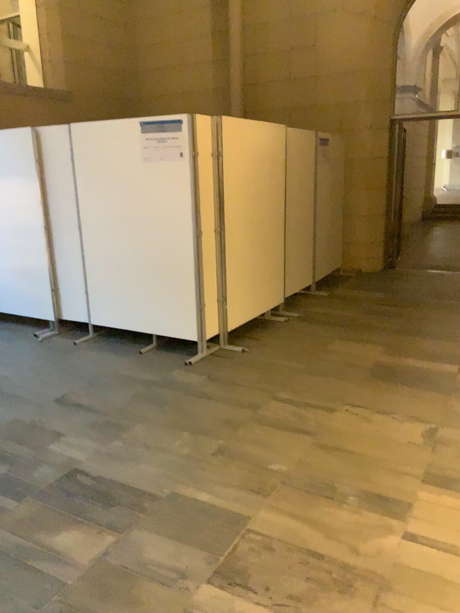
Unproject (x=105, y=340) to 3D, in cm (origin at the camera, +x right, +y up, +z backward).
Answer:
(-114, -37, -468)

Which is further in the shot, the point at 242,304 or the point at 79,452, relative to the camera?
the point at 242,304

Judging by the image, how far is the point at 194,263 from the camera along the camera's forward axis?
4.09 meters

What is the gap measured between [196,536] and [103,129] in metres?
3.32

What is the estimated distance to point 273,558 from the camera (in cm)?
202

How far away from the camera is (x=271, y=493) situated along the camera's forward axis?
2.42 m

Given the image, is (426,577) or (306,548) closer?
(426,577)

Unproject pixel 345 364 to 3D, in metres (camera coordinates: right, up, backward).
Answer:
(0.92, -0.51, -4.02)

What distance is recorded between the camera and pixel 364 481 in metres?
2.50

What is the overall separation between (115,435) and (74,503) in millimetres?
627

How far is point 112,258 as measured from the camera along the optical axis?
452 centimetres

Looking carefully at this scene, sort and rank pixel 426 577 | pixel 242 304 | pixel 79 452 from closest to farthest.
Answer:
pixel 426 577 → pixel 79 452 → pixel 242 304

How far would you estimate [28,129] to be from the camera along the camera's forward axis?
15.5 feet

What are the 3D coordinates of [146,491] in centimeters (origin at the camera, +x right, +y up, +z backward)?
(-40, -93, -247)

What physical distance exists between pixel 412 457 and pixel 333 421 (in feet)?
1.79

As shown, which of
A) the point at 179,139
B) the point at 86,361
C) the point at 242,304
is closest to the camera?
the point at 179,139

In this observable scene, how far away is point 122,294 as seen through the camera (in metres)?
4.57

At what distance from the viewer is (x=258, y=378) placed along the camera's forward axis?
12.5ft

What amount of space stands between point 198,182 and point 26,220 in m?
1.95

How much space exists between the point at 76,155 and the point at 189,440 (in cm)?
279

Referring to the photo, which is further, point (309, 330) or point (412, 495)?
point (309, 330)

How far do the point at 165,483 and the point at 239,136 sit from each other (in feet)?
9.77

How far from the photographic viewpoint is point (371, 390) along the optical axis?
3527 millimetres
